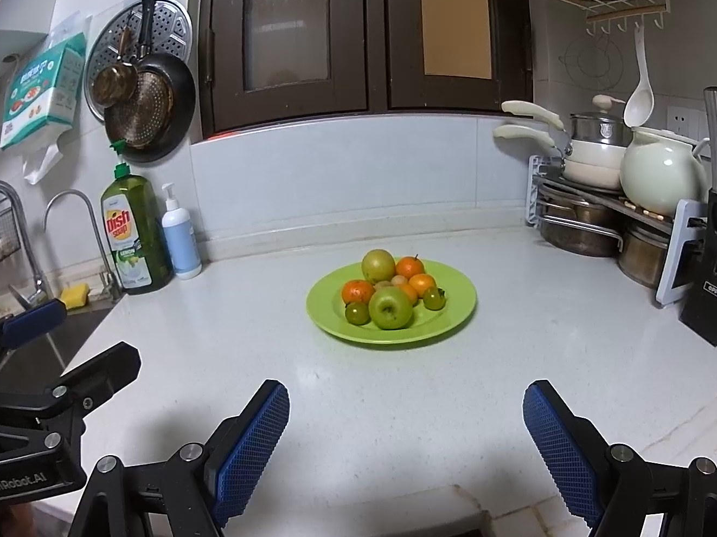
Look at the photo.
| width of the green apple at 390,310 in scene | 4.6cm |
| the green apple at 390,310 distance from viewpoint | 36.6cm |
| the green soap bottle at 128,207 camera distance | 42.3cm |
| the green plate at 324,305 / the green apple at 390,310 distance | 10.3cm |
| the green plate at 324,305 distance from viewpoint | 42.1cm |
